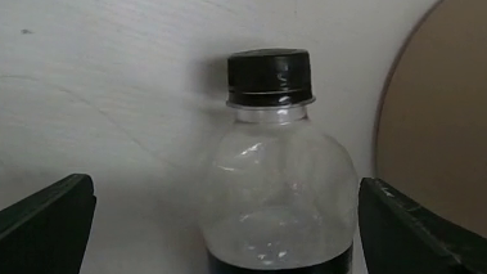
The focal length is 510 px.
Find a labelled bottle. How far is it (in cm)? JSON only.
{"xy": [278, 219], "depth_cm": 17.4}
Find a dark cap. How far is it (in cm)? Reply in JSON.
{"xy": [266, 77], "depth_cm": 17.1}
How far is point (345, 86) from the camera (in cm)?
23.0
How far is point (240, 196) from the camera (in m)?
0.179
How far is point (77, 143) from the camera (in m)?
0.183
